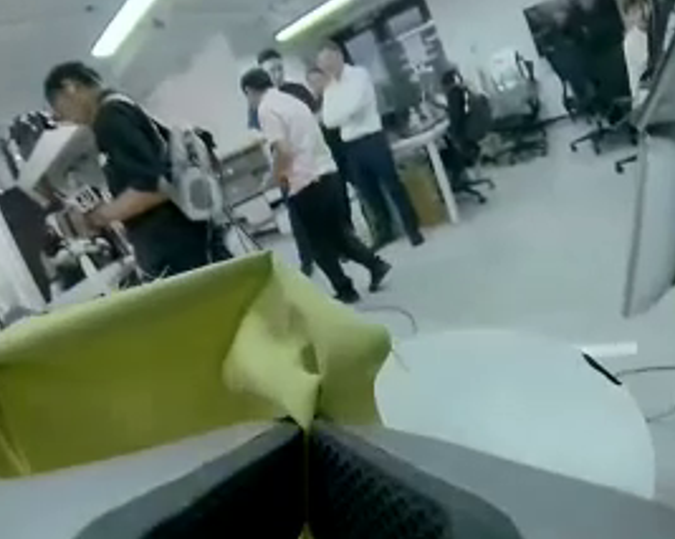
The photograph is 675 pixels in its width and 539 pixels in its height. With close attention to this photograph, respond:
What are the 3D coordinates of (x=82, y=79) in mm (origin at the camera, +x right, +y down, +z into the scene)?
(-928, -681, 1118)

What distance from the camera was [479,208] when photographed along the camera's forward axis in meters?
3.109

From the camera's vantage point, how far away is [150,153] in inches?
44.53

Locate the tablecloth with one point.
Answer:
[147, 365]

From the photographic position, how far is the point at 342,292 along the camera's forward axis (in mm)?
2573

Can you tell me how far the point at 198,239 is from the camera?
1.251 m

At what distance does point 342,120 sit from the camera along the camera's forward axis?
267.2 cm

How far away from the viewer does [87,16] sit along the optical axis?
8.302ft

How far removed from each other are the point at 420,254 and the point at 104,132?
2188mm

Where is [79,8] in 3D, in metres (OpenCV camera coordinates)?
(-2.145, -2.156, 2.362)

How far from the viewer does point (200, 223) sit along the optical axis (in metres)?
1.251

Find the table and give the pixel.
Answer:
(514, 380)

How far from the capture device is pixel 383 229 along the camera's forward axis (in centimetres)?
313.0
